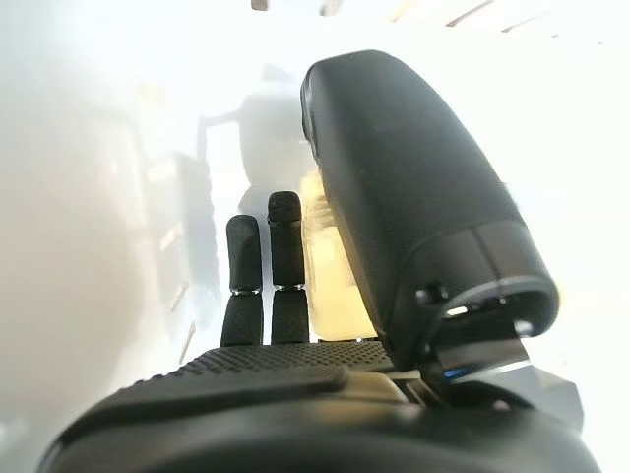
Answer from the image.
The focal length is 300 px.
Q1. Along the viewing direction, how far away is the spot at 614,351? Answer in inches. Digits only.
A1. 8.7

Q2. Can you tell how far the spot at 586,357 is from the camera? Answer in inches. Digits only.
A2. 9.3

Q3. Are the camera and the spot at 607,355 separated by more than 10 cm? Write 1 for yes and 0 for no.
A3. 1

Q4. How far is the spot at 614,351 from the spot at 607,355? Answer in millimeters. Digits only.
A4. 6

